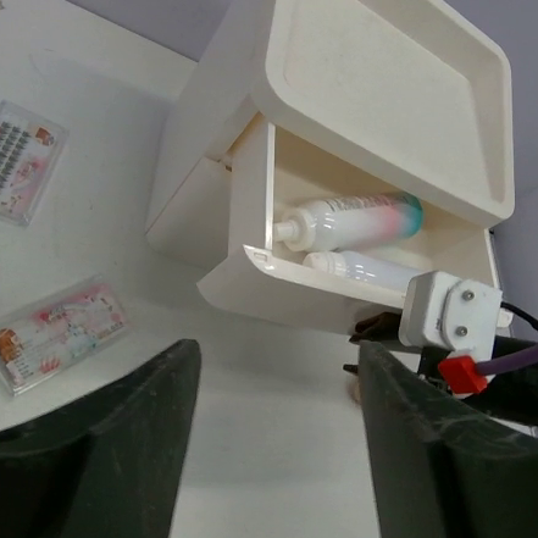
If the bottle seen at x=365, y=220 were slid sideways to the farther side edge of the photo, which edge would it reach, left or right? Return JSON.
=> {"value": "left"}
Suppose a camera move to centre the bottle seen at x=365, y=220 is too small. Which side of centre will the bottle seen at x=365, y=220 still be on, left or right? Return JSON.
=> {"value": "right"}
